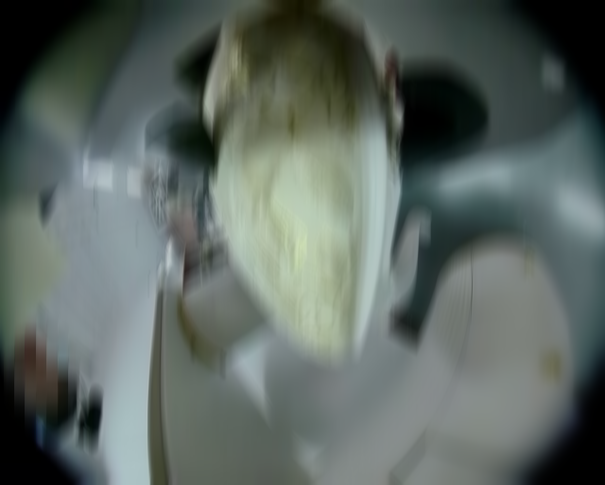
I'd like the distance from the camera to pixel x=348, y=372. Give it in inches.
Approximately 18.9 inches
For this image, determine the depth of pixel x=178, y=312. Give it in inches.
Approximately 13.5 inches
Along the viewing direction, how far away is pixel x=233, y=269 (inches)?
Approximately 19.9 inches
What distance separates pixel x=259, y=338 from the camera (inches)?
Approximately 27.5 inches
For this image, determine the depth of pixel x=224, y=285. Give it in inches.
Approximately 17.5 inches
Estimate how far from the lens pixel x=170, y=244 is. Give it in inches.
Approximately 179.2 inches
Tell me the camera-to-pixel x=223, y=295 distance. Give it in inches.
Approximately 16.5 inches
